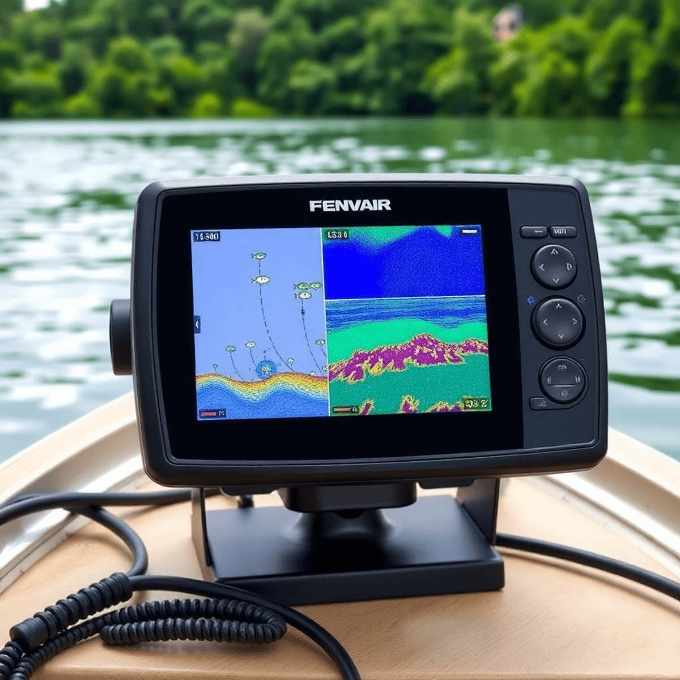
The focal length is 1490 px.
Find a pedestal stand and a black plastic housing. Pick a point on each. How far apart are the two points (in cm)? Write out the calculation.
Pedestal stand: pixel (355, 542), depth ≈ 65.3 cm
Black plastic housing: pixel (373, 433), depth ≈ 61.1 cm
Offset in the image plane ≈ 5.1 cm
Depth offset = 65.3 - 61.1 = 4.2 cm
Straight-line distance = √(offset in the image plane² + depth offset²) = √(5.1² + 4.2²) = 6.6 cm
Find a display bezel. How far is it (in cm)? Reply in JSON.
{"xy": [331, 429], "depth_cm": 61.0}
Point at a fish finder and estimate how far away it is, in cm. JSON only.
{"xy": [362, 368], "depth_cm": 61.9}
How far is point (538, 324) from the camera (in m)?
0.619
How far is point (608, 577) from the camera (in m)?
0.654
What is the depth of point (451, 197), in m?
0.625
